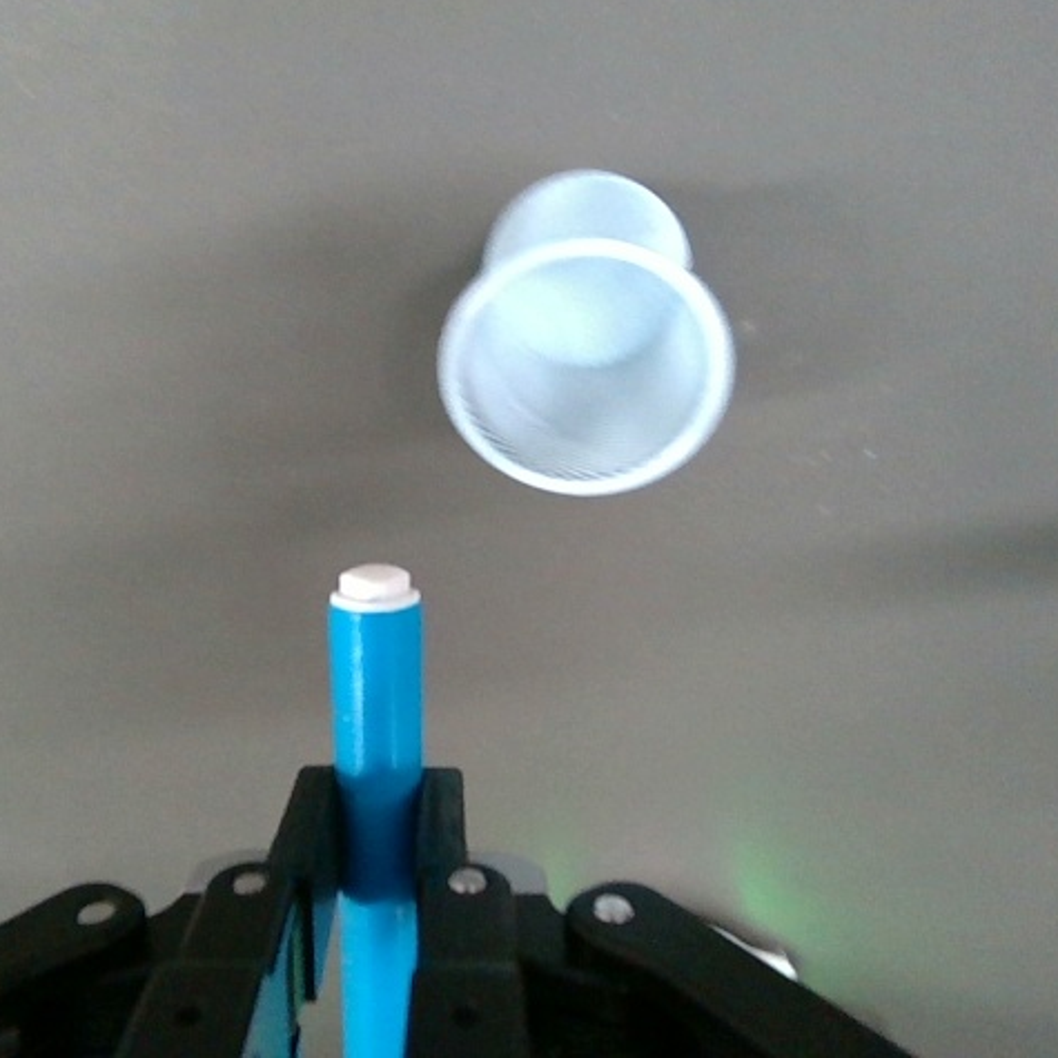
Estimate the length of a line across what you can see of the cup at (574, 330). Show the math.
True size ≈ 8.9 cm
Edges: (474, 280), (725, 405)
Size in the image = √((725 - 474)² + (405 - 280)²) = 280 px
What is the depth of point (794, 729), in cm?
48.9
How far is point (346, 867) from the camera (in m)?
0.152
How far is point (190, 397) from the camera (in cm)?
41.7
